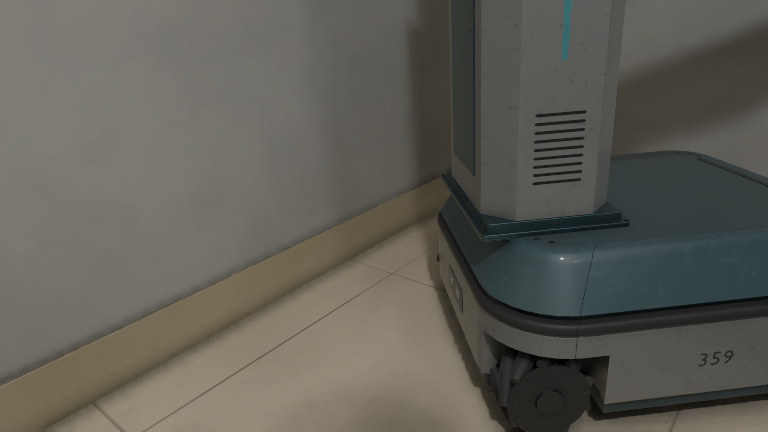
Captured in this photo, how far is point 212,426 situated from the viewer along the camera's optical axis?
0.76 m

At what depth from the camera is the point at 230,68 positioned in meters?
0.91

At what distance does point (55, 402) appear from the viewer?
779 millimetres

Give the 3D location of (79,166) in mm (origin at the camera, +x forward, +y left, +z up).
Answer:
(753, 445, 72)

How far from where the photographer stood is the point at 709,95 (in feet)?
4.02

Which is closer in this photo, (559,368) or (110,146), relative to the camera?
(559,368)

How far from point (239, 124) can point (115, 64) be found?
23.3 cm

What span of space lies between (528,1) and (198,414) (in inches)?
28.84

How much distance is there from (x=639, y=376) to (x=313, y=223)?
2.323ft

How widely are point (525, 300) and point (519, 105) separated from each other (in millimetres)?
241

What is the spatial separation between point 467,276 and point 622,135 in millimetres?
864

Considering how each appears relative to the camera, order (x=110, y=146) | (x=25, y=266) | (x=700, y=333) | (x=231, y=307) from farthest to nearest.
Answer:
1. (x=231, y=307)
2. (x=110, y=146)
3. (x=25, y=266)
4. (x=700, y=333)

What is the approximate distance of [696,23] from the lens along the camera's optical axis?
3.925ft

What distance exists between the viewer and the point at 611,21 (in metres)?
0.61

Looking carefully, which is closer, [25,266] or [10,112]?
[10,112]

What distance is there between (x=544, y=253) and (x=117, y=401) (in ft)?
2.29

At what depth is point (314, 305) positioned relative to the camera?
1058 millimetres

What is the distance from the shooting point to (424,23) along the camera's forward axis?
1310mm

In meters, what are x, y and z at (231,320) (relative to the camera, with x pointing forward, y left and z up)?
(1.004, 0.297, -0.204)

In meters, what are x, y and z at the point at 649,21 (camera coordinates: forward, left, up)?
(1.256, -0.647, 0.474)

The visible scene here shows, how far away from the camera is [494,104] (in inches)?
25.60

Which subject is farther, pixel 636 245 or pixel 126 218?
pixel 126 218

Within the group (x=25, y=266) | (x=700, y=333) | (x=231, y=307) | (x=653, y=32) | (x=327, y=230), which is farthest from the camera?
(x=653, y=32)
